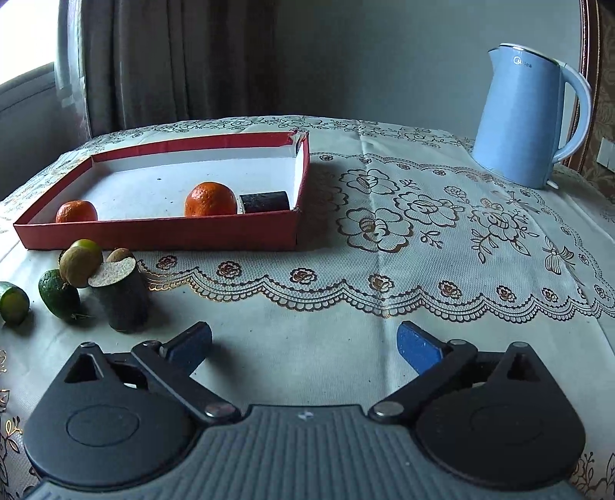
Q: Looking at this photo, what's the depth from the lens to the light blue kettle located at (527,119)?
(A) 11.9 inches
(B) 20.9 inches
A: A
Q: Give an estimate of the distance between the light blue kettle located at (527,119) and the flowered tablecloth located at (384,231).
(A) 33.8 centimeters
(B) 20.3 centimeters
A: A
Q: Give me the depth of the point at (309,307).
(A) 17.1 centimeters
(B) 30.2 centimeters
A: A
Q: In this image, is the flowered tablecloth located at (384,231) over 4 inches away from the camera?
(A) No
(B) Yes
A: B
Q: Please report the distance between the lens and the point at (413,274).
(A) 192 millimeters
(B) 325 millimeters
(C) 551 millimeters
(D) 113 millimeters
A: A
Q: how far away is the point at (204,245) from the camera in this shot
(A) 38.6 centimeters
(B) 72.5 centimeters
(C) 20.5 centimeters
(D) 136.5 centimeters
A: C
